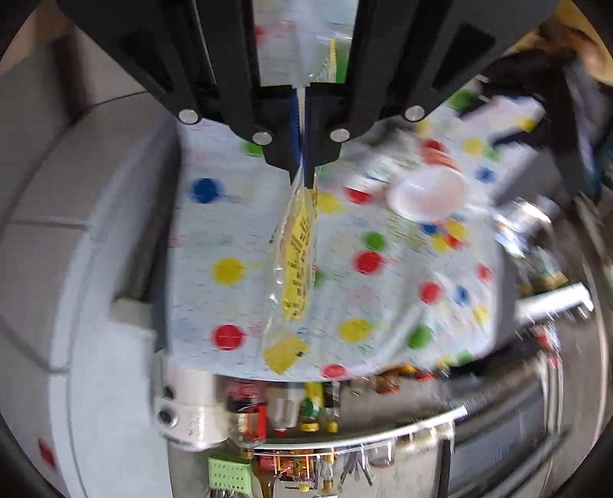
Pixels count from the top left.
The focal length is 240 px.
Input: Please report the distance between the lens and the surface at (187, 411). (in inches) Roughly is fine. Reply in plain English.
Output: I'd say 16 inches.
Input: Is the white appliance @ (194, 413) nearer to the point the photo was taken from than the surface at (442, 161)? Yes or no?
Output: No.
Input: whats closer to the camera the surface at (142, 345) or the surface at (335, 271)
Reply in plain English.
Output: The surface at (335, 271), by the look of it.
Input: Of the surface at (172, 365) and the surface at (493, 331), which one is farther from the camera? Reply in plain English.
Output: The surface at (172, 365) sits farther back.
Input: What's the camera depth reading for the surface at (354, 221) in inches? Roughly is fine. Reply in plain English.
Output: Depth: 16 inches.
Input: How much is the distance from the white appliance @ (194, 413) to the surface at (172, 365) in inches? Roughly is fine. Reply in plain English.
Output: Best guess: 5 inches.
